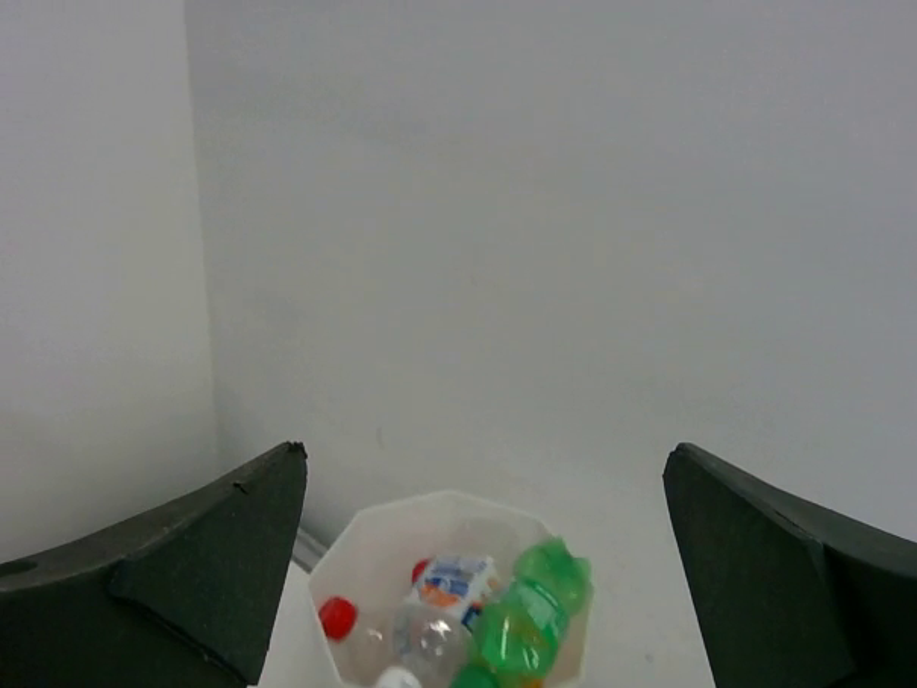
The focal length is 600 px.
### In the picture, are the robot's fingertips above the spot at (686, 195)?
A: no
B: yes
A

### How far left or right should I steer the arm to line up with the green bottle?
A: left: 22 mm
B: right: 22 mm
B

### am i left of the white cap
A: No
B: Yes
A

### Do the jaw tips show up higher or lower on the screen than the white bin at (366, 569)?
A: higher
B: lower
A

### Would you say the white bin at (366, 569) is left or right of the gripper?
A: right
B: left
B

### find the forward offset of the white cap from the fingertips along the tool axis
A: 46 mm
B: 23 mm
B

